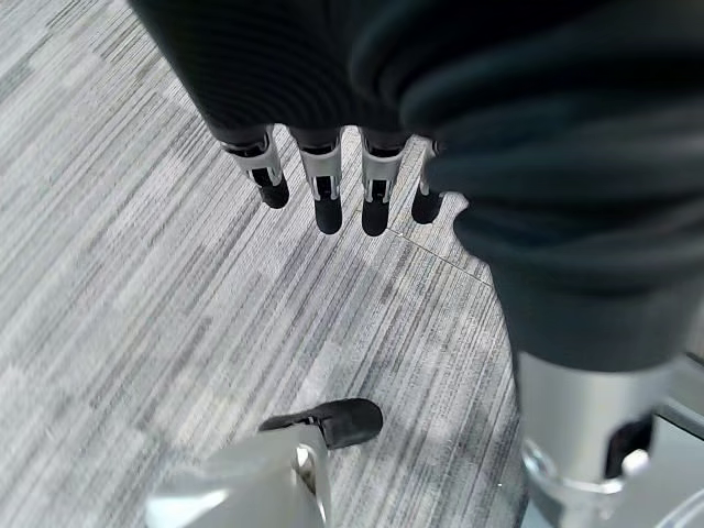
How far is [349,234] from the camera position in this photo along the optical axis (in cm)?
57.7

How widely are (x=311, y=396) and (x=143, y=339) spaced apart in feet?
0.810

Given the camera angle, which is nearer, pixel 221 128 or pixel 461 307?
pixel 221 128

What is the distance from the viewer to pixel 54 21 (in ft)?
1.755

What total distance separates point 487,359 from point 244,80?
59.1 cm

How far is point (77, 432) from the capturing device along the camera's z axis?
43.6 cm

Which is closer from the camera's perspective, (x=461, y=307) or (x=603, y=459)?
(x=603, y=459)

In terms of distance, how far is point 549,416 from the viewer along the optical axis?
7.8 cm

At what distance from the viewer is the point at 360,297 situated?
557 mm

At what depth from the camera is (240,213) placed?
54.4 centimetres

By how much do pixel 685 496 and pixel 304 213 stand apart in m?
0.587

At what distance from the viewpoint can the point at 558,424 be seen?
0.078m

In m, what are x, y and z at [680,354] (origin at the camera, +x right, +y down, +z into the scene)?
(0.060, 0.013, 0.064)

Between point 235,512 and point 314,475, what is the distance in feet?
0.192

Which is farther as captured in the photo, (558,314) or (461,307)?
(461,307)

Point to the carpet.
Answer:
(166,276)

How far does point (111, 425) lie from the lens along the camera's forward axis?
447 millimetres

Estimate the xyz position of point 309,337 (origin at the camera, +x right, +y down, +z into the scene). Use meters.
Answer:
(-0.078, 0.081, 0.527)
